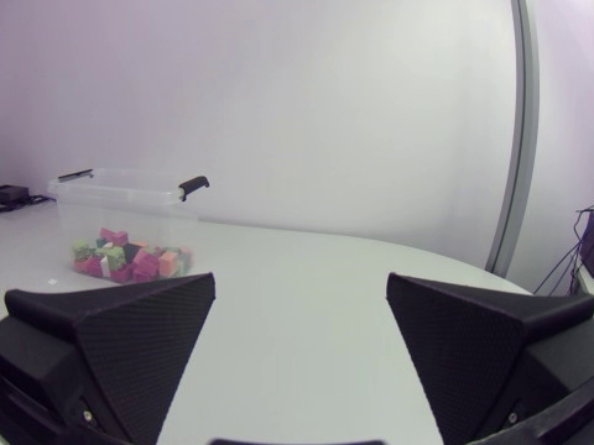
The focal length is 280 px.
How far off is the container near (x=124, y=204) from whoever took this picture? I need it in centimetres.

36.1 centimetres

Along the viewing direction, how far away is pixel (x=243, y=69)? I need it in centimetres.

68.9 centimetres

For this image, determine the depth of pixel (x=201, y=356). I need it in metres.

0.310 metres

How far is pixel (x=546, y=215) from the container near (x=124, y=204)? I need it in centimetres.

130.5 centimetres

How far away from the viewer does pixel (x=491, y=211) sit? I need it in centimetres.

80.4 centimetres

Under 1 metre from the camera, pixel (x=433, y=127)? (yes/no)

yes

